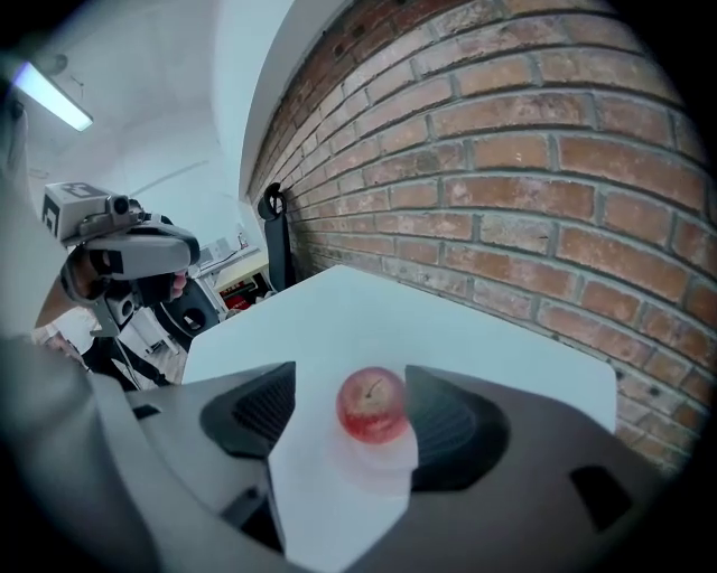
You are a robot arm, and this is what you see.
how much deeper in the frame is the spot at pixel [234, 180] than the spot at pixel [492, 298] about 105.5 centimeters
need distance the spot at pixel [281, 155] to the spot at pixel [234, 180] about 113.9 centimeters
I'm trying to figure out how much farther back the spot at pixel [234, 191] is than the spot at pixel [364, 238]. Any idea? about 120.6 centimeters
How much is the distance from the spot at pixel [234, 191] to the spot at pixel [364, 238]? about 219.2 centimeters
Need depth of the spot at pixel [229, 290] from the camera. about 103.2 centimeters
